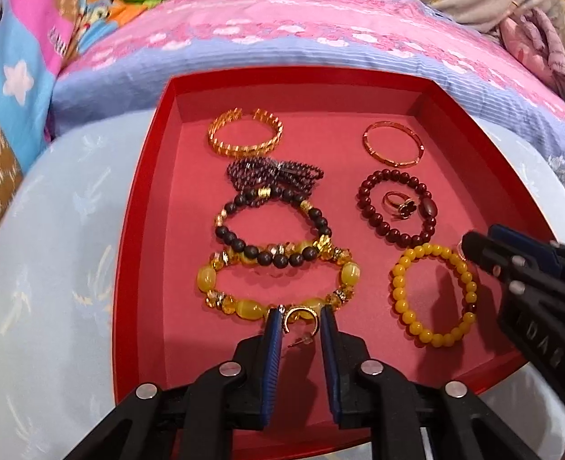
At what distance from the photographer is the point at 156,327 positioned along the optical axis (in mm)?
121

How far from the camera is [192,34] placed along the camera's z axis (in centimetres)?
29.9

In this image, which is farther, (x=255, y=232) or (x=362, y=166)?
(x=362, y=166)

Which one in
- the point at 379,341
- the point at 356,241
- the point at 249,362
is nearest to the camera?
the point at 249,362

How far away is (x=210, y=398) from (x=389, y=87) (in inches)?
10.53

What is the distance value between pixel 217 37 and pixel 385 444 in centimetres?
39.4

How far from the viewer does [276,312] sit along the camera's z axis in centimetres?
11.1

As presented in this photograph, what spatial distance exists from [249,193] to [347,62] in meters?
0.22

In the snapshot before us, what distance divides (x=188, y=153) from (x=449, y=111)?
227mm

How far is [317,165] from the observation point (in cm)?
20.1

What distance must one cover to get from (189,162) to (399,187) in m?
0.16

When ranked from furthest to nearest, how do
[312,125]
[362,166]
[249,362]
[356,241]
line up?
[312,125]
[362,166]
[356,241]
[249,362]

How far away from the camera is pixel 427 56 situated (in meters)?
0.31

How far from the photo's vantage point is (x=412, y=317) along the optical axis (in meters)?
0.13

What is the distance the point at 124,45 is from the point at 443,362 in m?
0.51

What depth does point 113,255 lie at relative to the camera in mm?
156

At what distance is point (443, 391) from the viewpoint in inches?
2.32

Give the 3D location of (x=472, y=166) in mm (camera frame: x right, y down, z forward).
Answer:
(155, -54, 186)

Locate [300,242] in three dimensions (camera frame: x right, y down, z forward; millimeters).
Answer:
(10, 7, 159)

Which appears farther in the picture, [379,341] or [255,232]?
[255,232]

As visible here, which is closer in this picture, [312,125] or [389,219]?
[389,219]

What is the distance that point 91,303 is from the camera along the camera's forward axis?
136mm

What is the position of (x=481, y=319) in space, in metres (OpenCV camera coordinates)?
(0.122, 0.054, 0.133)
